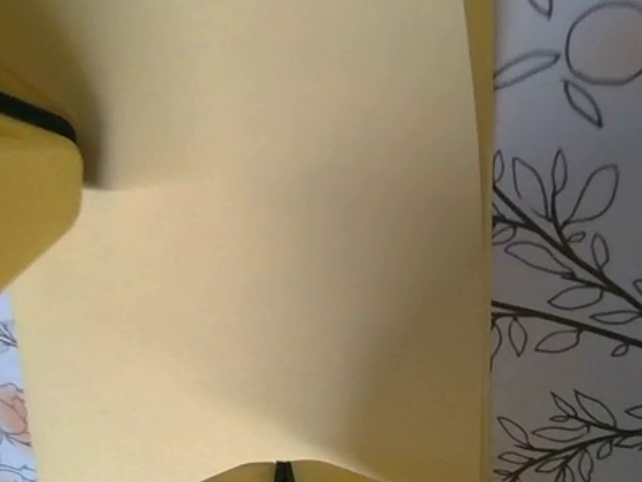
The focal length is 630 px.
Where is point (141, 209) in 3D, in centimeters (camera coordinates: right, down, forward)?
(-3.1, -0.5, 10.8)

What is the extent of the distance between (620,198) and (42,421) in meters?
0.126

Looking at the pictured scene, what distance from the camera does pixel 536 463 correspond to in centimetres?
8.9

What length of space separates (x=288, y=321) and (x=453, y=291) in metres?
0.028

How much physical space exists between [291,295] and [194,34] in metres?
0.042

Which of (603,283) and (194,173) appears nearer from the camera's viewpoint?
(603,283)

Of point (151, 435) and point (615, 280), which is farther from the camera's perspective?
point (151, 435)

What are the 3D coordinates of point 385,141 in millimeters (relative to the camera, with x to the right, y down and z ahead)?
(9, -13, 86)

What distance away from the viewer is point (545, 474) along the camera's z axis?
89mm

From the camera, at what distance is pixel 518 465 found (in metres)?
0.091

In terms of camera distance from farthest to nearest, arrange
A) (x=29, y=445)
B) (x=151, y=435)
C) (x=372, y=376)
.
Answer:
(x=29, y=445) > (x=151, y=435) > (x=372, y=376)

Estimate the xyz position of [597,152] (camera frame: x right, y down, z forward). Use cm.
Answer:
(3.2, -1.0, 7.5)

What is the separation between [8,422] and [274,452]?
0.080 metres

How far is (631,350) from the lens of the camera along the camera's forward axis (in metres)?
0.079

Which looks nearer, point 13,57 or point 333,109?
point 333,109

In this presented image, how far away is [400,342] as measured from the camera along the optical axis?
9.3cm

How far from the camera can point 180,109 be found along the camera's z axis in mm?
99

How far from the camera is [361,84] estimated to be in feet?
0.279

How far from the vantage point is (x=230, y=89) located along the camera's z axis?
94 millimetres

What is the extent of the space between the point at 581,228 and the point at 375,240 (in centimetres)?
2.7

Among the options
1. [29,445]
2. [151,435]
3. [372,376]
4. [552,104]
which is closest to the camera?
[552,104]

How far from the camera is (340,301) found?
0.315 feet

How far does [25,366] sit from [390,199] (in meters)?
0.096
